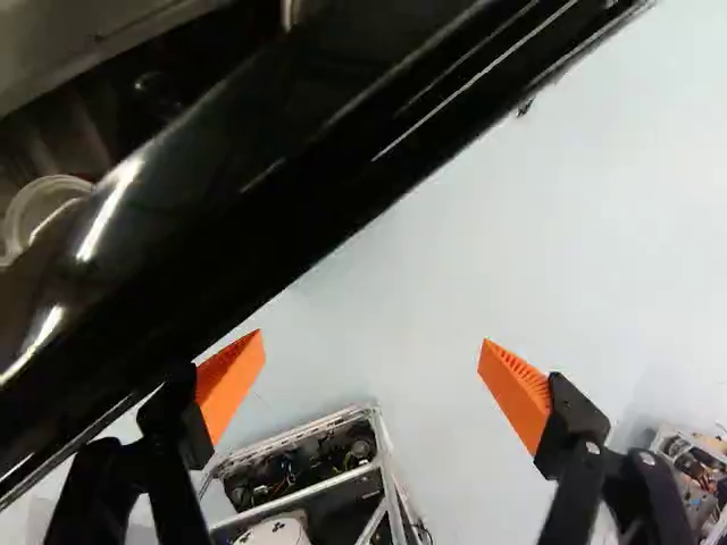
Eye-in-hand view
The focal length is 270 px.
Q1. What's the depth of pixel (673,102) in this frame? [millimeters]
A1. I'd estimate 899 millimeters.

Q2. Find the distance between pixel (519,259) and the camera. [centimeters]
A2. 93.1 centimeters from the camera.

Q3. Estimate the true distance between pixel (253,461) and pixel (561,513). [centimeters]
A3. Approximately 100.4 centimeters.

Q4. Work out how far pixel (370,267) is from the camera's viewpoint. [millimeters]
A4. Pixel (370,267) sits about 858 millimeters away.

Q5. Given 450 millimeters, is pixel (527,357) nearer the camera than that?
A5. no

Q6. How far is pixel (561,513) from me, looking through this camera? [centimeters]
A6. It's about 8.2 centimeters away.

